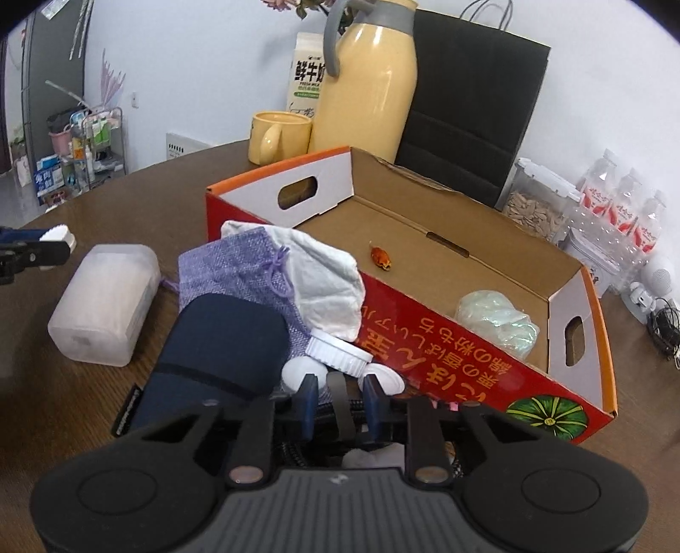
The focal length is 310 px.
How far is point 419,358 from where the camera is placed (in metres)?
0.190

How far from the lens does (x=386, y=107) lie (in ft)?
1.228

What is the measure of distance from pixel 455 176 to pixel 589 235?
0.879 feet

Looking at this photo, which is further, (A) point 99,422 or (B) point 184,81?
(B) point 184,81

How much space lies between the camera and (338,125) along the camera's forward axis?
39.6cm

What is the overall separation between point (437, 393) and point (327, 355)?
79mm

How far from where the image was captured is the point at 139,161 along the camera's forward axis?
4.123 ft

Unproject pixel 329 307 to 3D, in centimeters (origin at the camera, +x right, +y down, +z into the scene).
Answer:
(-0.6, 0.0, 18.8)

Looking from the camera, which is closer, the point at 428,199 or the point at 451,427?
the point at 451,427

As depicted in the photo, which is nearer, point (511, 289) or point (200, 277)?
point (200, 277)

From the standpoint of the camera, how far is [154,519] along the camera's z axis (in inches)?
1.49

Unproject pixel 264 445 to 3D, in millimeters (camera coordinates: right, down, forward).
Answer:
(-18, 32, 67)

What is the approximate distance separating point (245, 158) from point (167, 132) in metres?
0.928

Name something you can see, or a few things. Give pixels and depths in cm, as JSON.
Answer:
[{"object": "navy case", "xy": [221, 353], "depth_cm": 16.1}, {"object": "white cloth bag", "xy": [327, 285], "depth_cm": 18.1}, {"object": "purple pouch", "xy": [238, 272], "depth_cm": 20.1}, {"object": "white jar", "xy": [340, 355], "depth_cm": 18.0}, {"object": "dark strap", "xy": [340, 404], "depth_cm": 15.9}, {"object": "red box", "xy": [446, 340], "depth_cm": 17.0}]

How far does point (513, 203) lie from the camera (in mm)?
429

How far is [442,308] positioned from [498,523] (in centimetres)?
25.5

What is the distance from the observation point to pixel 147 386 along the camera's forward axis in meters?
0.140

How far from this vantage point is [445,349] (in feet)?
0.573
